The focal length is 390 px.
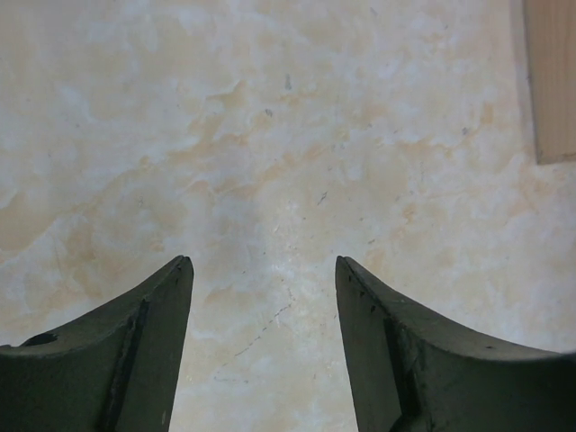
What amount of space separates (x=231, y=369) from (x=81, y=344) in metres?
0.201

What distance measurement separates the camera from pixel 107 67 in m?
0.224

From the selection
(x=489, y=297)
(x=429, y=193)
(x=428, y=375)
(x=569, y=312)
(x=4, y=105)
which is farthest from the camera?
(x=569, y=312)

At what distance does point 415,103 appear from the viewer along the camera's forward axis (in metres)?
0.303

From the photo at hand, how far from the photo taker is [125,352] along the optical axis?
7.7 centimetres

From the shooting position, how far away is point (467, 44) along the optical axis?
1.057 ft

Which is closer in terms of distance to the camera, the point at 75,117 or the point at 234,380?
the point at 75,117

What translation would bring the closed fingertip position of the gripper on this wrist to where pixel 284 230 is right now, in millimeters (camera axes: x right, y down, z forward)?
(7, -9, 114)

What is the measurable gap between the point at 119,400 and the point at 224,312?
0.176m

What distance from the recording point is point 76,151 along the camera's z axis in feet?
0.714

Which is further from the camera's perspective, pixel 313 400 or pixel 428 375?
pixel 313 400

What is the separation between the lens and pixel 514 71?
0.340 meters

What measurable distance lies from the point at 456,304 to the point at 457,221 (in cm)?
6.5

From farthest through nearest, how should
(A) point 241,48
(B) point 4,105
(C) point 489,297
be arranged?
1. (C) point 489,297
2. (A) point 241,48
3. (B) point 4,105

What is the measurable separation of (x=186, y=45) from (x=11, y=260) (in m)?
0.164

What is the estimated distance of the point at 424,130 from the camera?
0.305 meters

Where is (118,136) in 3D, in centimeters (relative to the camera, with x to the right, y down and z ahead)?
(-10.2, -4.8, 22.6)

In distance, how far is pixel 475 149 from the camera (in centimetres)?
32.4

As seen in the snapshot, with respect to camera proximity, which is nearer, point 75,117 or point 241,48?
point 75,117

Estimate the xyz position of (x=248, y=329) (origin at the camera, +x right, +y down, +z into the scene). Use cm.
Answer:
(-2.6, 7.5, 25.3)

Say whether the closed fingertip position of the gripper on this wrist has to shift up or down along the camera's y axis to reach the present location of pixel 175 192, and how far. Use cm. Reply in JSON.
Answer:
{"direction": "up", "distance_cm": 3.4}

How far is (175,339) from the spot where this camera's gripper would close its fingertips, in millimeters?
43

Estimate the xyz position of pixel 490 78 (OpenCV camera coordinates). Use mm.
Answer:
(166, -113, 330)

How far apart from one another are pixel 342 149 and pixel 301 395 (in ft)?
0.568

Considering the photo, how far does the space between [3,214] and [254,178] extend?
147 mm

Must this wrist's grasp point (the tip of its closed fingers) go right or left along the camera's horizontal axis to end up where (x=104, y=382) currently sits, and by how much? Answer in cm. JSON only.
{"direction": "left", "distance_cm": 2.3}

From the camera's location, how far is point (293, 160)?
0.267 m
